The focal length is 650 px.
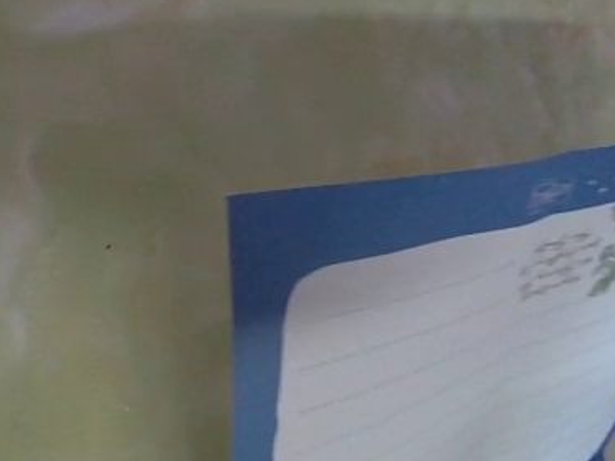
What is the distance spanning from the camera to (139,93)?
0.131 m

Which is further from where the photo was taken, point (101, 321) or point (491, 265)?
point (491, 265)

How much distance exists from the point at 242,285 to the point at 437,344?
0.193ft

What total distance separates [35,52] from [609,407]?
21.2 cm

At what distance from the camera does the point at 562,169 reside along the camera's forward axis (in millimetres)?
149

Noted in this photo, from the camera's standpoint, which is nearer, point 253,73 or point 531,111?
point 253,73

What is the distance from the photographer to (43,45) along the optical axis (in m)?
0.118

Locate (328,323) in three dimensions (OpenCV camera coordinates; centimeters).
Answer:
(0.4, 1.7, 12.1)

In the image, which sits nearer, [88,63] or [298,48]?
[88,63]

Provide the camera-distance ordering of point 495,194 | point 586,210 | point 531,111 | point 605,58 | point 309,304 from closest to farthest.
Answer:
1. point 309,304
2. point 495,194
3. point 586,210
4. point 531,111
5. point 605,58

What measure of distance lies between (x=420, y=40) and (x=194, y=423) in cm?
11.7

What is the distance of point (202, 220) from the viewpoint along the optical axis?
5.51 inches

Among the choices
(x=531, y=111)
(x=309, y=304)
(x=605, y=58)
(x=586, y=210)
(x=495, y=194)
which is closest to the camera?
(x=309, y=304)

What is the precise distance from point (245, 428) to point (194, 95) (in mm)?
70

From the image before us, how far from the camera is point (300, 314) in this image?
116 millimetres

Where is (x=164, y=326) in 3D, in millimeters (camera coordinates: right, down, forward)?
(-30, 20, 135)

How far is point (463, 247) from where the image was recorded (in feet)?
0.454

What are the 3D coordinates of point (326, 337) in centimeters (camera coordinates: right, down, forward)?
(0.3, 2.0, 12.3)

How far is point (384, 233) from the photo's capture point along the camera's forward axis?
12.2cm

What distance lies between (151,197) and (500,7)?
0.130m

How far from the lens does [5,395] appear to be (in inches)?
4.51

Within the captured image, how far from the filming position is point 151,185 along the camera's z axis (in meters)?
0.132
